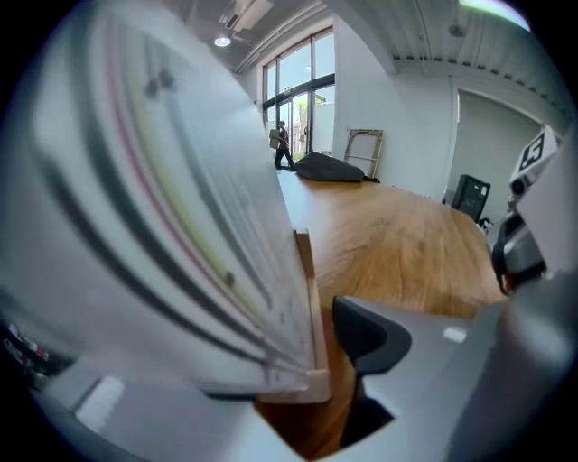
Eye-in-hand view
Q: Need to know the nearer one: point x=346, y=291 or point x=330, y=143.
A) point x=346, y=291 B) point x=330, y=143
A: A) point x=346, y=291
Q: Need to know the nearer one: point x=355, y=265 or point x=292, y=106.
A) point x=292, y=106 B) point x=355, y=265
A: B) point x=355, y=265
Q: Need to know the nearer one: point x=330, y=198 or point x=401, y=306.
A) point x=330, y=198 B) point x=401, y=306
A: B) point x=401, y=306
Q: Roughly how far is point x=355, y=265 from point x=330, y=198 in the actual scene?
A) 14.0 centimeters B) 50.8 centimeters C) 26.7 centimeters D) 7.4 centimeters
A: C) 26.7 centimeters
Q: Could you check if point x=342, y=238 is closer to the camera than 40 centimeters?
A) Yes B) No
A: A) Yes
